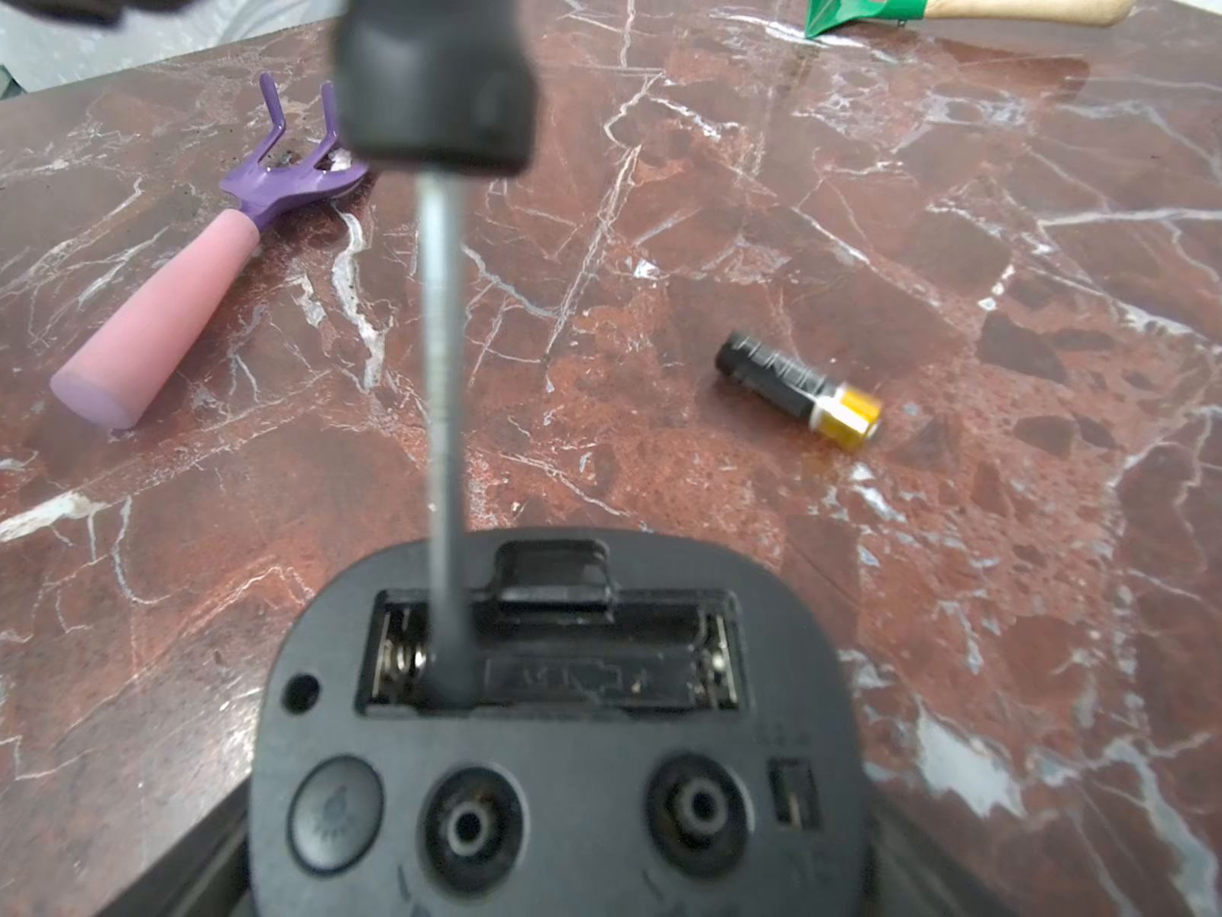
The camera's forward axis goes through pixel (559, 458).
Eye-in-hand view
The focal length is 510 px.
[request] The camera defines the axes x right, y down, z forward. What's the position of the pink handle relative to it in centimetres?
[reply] [-15.0, -2.5, 17.4]
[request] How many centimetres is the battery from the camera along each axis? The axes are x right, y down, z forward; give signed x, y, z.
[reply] [8.1, -1.6, 15.2]
